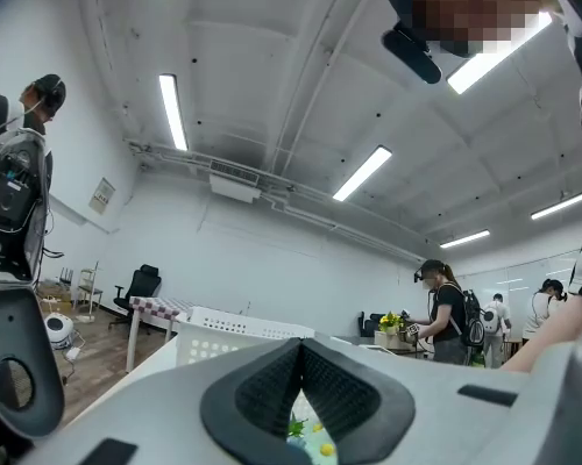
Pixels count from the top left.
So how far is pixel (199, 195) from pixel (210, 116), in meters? 1.59 m or so.
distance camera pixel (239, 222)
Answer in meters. I'd estimate 3.52 m.
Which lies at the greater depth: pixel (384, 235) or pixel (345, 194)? Pixel (384, 235) is further.
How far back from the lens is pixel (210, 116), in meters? I'd say 2.45 m.
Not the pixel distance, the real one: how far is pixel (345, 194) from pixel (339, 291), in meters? Close to 2.13 m.
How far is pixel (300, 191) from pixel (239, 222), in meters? I'd say 1.40 m.
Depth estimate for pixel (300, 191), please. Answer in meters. Looks like 3.55 m.
